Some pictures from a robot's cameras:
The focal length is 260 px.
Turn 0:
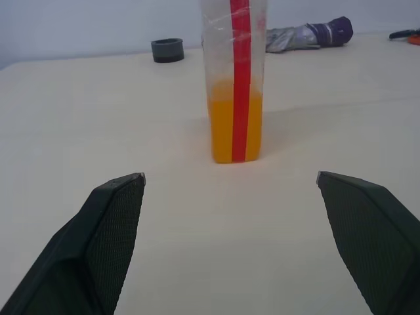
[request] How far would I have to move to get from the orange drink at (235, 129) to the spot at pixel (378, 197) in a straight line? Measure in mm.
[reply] Approximately 144mm.
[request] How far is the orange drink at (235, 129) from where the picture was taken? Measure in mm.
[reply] The depth is 209mm.
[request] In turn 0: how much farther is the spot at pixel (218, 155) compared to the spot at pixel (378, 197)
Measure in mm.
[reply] The spot at pixel (218, 155) is 151mm farther back.
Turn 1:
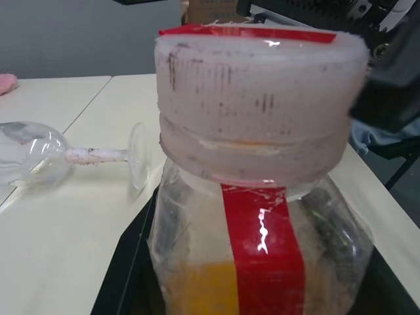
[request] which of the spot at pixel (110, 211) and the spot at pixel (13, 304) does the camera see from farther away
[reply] Looks like the spot at pixel (110, 211).
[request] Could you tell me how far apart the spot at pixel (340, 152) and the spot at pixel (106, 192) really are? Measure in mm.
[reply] roughly 258mm
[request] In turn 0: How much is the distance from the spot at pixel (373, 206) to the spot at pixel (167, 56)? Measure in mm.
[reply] Straight line: 532mm.
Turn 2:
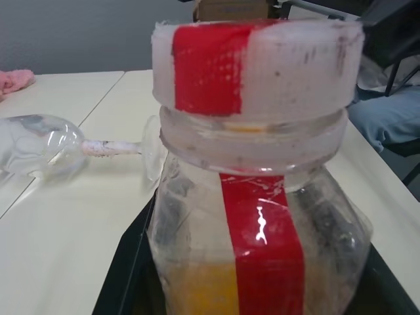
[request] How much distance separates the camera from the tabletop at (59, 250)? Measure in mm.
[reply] 221mm or so.
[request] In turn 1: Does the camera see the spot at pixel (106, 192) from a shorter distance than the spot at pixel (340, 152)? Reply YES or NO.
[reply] NO
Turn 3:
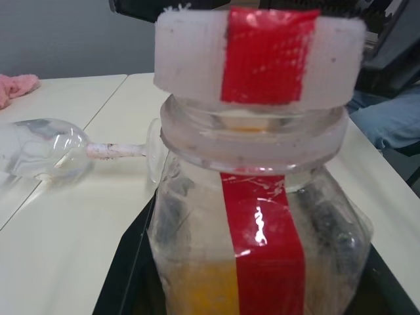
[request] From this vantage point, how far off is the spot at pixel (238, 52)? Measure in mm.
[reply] Its depth is about 64mm.
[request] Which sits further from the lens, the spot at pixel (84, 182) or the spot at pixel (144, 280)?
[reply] The spot at pixel (84, 182) is further away.
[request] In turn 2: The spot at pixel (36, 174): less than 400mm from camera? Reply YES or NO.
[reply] YES
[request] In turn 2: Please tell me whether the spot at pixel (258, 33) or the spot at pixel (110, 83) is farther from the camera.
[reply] The spot at pixel (110, 83) is the farther one.
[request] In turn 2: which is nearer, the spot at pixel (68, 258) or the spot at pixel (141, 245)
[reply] The spot at pixel (141, 245).
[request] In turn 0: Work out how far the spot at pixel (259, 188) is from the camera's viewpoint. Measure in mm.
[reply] The spot at pixel (259, 188) sits about 194mm away.
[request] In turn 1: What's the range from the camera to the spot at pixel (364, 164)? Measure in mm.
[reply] Somewhere near 300mm.
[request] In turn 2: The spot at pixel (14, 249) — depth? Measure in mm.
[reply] It's about 226mm away.
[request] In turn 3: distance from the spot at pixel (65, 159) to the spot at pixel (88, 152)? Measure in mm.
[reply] 32mm
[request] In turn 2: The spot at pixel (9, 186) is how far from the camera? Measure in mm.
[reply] 293mm or so.
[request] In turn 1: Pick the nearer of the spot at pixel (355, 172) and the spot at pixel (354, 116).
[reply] The spot at pixel (354, 116) sits closer.
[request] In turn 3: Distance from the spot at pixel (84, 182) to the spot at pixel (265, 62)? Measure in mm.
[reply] Looks like 286mm.
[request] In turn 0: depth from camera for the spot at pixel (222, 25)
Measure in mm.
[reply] I'd say 171mm.
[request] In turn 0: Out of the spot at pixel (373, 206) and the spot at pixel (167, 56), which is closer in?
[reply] Pretty sure it's the spot at pixel (373, 206).
